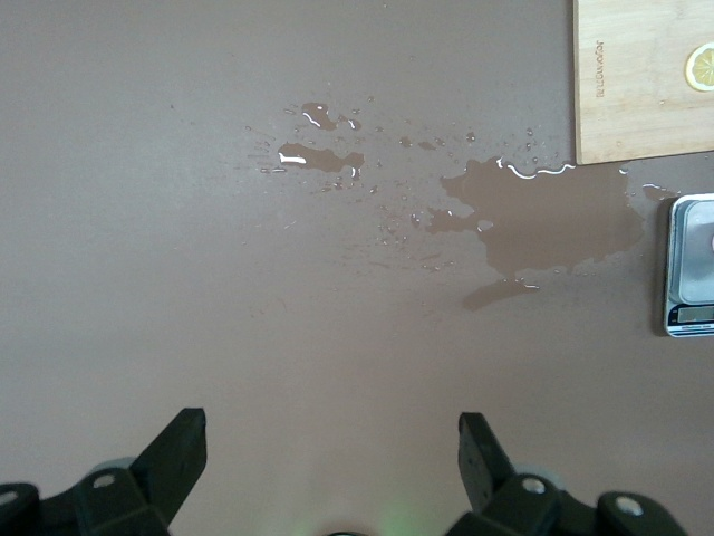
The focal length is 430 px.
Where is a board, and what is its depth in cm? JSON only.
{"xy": [638, 108], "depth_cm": 56.8}
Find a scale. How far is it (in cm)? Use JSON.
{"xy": [690, 250], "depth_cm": 58.0}
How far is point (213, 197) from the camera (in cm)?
60.7
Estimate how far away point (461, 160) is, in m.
0.60
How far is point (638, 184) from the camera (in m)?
0.60
